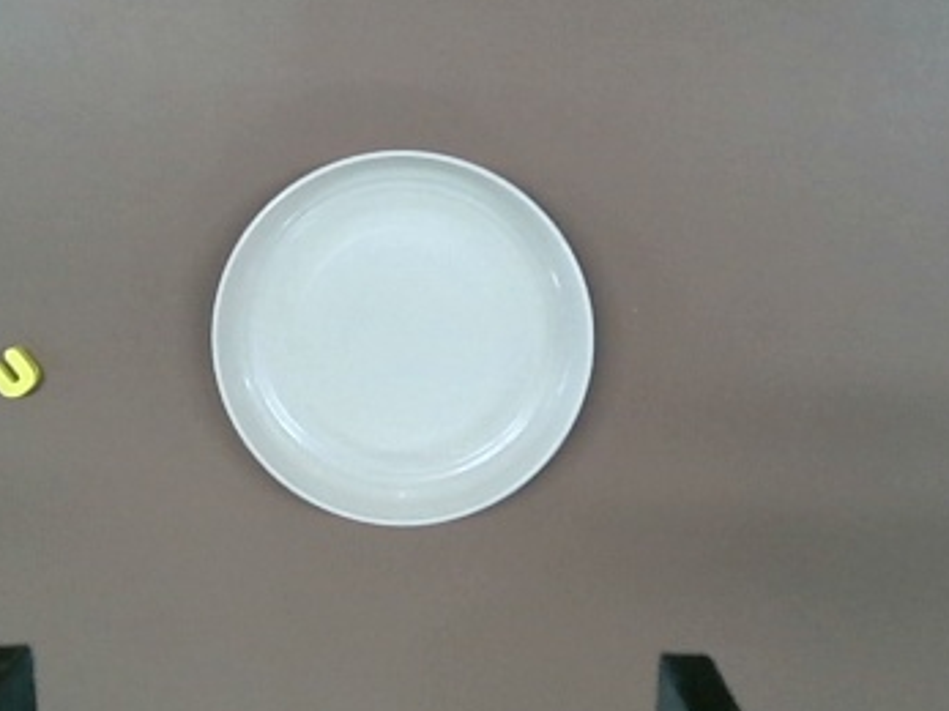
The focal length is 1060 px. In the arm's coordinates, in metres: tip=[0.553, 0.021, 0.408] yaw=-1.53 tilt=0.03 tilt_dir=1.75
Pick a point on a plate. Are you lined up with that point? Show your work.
Plate: at (403, 321)
Spot straight below the gripper: (420, 311)
Error right in the picture ≈ -0.009 m
Error up in the picture ≈ -0.005 m
Picture right, in the arm's axes = (cos(yaw), sin(yaw)) = (cos(-1.53), sin(-1.53)) = (0.041, -0.999)
Picture up, in the arm's axes = (-sin(yaw), cos(yaw)) = (0.999, 0.041)
Move = error right × picture right + error up × picture up = -0.009 × (0.041, -0.999) + (-0.005) × (0.999, 0.041) = (-0.005, 0.009) m
Goal = tip + move = (0.553, 0.021) + (-0.005, 0.009) = (0.548, 0.030) m
Distance to move = √((-0.005)² + 0.009²) = 0.010 m
Lined up (within 0.02 m)? 0.010 < 0.02, so yes
